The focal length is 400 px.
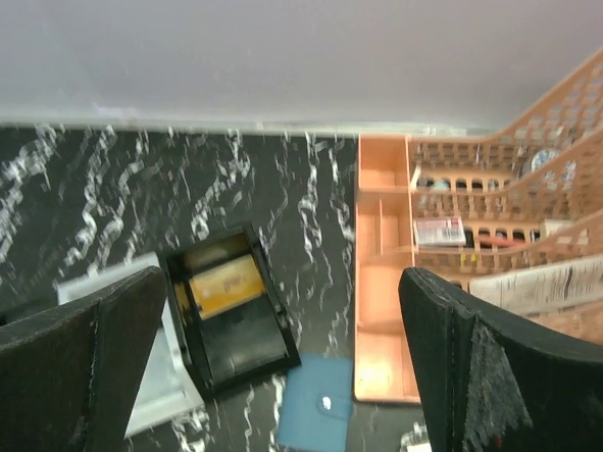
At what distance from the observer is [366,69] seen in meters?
0.558

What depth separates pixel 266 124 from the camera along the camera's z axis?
0.659 meters

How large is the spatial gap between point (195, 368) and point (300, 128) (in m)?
0.400

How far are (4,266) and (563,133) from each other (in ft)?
2.564

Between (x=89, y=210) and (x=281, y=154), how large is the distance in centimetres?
30.3

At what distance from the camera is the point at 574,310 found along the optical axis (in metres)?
0.426

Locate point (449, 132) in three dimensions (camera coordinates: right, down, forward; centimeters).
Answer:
(23.7, -15.0, 64.0)

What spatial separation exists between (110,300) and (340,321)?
0.439m

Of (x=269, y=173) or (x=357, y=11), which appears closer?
(x=357, y=11)

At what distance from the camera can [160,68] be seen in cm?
59.0

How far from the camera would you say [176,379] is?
19.34 inches

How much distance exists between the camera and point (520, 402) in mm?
70

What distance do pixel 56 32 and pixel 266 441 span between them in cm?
59.9

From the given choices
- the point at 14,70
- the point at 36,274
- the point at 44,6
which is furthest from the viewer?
the point at 14,70

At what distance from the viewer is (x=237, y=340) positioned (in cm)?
51.0

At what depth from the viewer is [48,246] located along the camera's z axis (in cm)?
58.2

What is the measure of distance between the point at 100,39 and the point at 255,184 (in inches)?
11.44

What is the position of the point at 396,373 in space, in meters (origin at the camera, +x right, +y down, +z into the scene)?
(0.116, 0.180, 0.485)

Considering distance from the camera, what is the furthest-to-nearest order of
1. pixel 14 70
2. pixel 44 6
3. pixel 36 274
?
pixel 14 70, pixel 36 274, pixel 44 6

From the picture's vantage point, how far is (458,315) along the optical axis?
0.096m

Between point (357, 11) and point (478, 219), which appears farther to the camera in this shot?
point (478, 219)

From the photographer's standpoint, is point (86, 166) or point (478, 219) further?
point (86, 166)

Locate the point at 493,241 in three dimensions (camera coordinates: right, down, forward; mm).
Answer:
(261, 21, 543)
